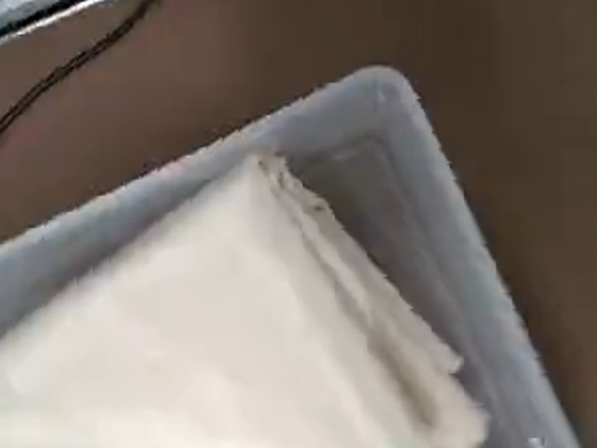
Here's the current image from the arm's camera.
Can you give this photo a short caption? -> Folded fabric in a bin
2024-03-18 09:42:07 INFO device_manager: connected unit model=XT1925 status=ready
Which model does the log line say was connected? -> The log line says the connected model was XT1925.
Tell me the distance from the viewpoint to the point at (x=428, y=342). [cm] -> Approx. 39.1 centimetres
need distance the cream-colored tablecloth near (x=208, y=408) to the point at (x=180, y=1)
[cm] -> Approx. 22.1 centimetres
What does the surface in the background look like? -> It is a plain brown surface.
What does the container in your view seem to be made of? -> It seems to be made of plastic.
